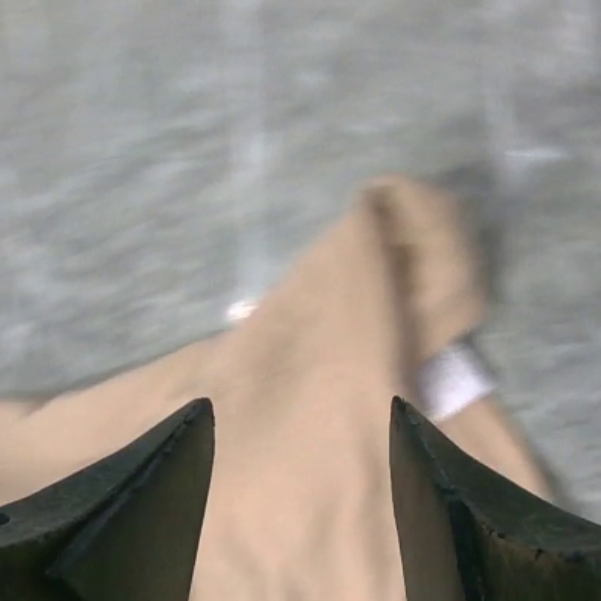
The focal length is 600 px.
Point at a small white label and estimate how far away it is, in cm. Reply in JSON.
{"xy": [453, 380], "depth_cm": 25.1}
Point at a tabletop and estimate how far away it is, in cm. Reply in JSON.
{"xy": [95, 160], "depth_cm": 32.6}
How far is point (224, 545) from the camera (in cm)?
32.8
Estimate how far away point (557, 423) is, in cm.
23.4
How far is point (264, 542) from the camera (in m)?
0.316
